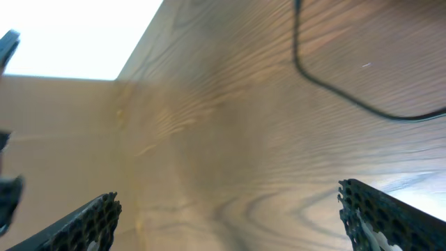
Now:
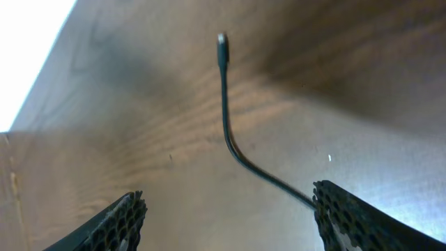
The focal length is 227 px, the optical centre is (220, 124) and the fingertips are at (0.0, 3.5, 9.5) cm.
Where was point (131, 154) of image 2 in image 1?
[219, 82]
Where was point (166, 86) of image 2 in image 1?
[251, 28]
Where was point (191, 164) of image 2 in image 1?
[266, 82]
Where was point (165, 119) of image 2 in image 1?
[248, 53]
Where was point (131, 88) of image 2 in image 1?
[223, 33]
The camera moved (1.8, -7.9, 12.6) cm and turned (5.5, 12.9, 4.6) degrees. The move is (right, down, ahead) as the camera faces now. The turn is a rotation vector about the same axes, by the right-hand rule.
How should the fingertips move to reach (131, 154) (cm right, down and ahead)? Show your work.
In image 1: (219, 82)
Lens distortion: small
With the camera's turn undone = (219, 82) rotated by (-5.5, -12.9, -4.6) degrees = (165, 106)
Shift in y = 106 - 154 = -48 px
Pixels from centre = 106 - 124 = -18 px
Depth = (focal length · move down - pixels from centre · move ahead) / shift = (227 · (-7.9) - (-18) · 12.6) / (-48) = (-1793.3 - (-226.8)) / (-48) = -1566.5 / (-48) = 32.6 cm
Right of the camera ≈ -12.9 cm
Down from the camera ≈ 4.4 cm
Offset = (right, down, depth) - fingertips = (-12.9, 4.4, 32.6) - (0.0, 3.5, 9.5) = (-12.9, 0.9, 23.1) cm
Would the fingertips close on that exact spot? no
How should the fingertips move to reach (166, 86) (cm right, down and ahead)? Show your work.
In image 1: (251, 28)
Lens distortion: small
With the camera's turn undone = (251, 28) rotated by (-5.5, -12.9, -4.6) degrees = (193, 53)
Shift in y = 53 - 86 = -33 px
Pixels from centre = 53 - 124 = -71 px
Depth = (focal length · move down - pixels from centre · move ahead) / shift = (227 · (-7.9) - (-71) · 12.6) / (-33) = (-1793.3 - (-894.6)) / (-33) = -898.7 / (-33) = 27.2 cm
Right of the camera = (x - centre x) · depth / focal length = (166 - 220) · 27.2 / 227 = -6.5 cm
Down from the camera = (y - centre y) · depth / focal length = (86 - 124) · 27.2 / 227 = -4.6 cm
Offset = (right, down, depth) - fingertips = (-6.5, -4.6, 27.2) - (0.0, 3.5, 9.5) = (-6.5, -8.1, 17.7) cm
Would the fingertips close on that exact spot? no
